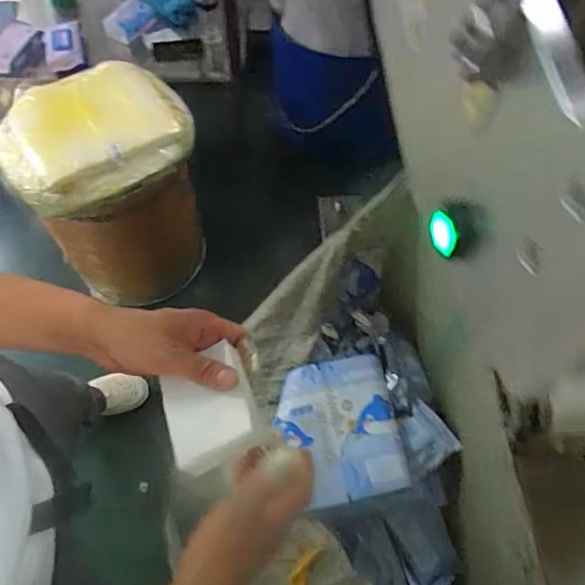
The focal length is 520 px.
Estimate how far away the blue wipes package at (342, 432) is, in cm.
71.8
